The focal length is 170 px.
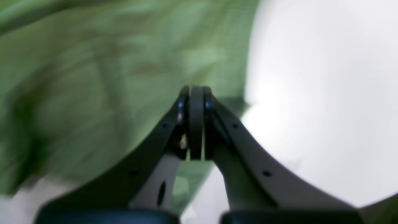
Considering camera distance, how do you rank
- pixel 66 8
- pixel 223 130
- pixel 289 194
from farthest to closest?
pixel 66 8
pixel 223 130
pixel 289 194

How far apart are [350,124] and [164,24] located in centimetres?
20.9

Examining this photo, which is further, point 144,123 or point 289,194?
point 144,123

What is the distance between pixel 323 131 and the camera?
6.97 inches

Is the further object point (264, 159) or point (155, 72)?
point (155, 72)

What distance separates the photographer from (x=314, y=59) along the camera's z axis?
6.20 inches

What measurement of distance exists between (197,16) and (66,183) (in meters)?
0.232

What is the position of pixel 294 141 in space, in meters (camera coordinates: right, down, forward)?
(0.102, 0.031, 0.181)

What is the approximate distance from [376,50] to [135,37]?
0.220 meters

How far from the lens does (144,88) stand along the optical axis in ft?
0.554

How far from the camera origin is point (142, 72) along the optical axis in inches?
6.49

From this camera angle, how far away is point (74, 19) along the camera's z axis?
152mm

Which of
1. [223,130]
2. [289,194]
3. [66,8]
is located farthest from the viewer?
[66,8]

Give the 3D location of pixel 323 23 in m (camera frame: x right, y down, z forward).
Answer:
(0.110, -0.078, 0.149)

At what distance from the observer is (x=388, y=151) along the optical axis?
0.180 m

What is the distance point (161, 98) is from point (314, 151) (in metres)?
0.173

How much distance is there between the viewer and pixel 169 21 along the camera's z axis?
15.2 cm

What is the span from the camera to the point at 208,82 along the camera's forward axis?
6.41 inches

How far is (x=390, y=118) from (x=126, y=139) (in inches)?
10.83

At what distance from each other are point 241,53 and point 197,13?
0.173 feet

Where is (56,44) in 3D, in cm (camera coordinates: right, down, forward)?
(-13.3, -6.3, 15.7)

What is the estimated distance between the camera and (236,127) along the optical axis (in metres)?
0.083

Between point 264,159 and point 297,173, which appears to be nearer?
point 264,159
